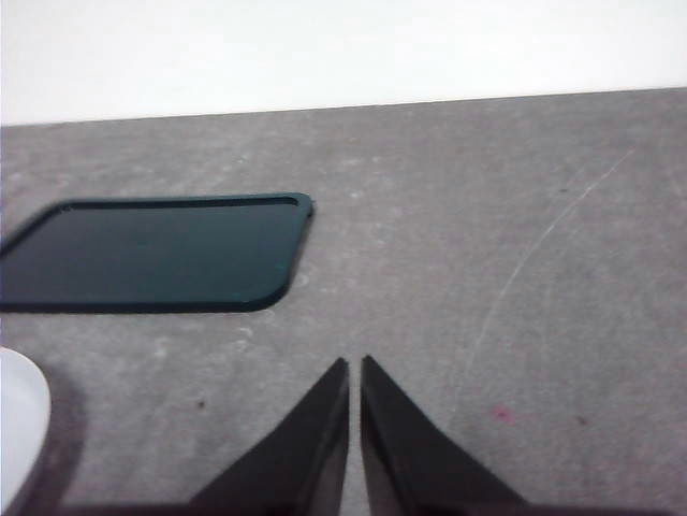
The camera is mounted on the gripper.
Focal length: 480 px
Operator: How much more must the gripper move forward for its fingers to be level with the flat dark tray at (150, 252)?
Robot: 27.1 cm.
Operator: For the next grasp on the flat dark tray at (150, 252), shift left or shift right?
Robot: Left.
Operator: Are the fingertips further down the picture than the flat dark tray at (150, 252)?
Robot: Yes.
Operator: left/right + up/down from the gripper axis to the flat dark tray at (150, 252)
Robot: 16.6 cm to the left; 6.9 cm down.
